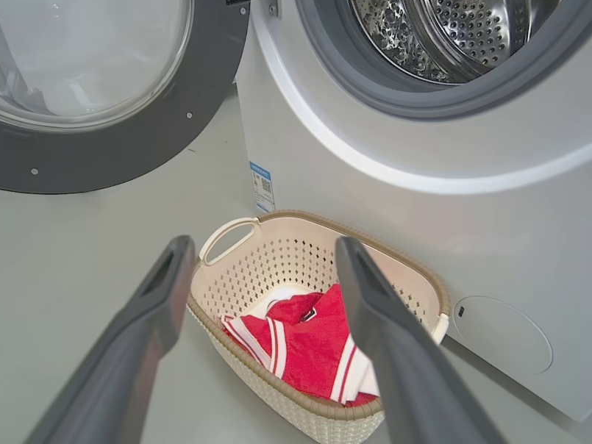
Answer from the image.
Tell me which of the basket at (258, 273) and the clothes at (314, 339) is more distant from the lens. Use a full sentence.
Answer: Comparing how far the basket at (258, 273) and the clothes at (314, 339) are from the camera, the farther is the basket.
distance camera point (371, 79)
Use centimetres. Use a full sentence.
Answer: From the lens, point (371, 79) is about 42.1 cm away.
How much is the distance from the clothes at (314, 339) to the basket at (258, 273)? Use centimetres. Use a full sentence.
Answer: The estimated distance from the basket at (258, 273) to the clothes at (314, 339) is 16.3 cm.
